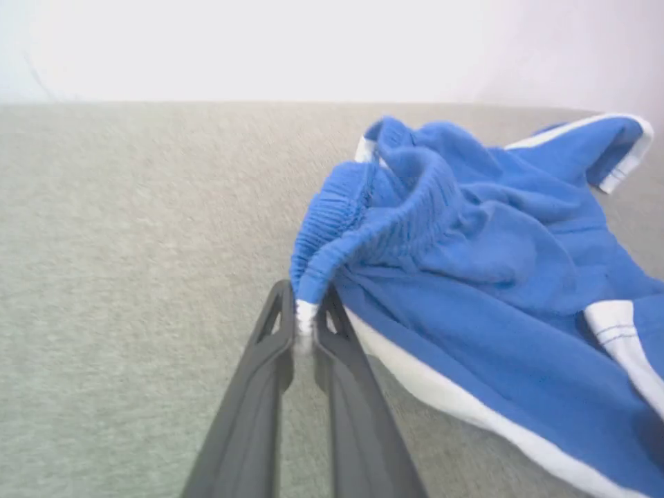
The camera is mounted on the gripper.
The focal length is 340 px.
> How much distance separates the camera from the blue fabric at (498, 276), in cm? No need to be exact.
17 cm
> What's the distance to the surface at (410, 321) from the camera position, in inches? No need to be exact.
6 in
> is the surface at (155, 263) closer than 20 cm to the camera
Yep
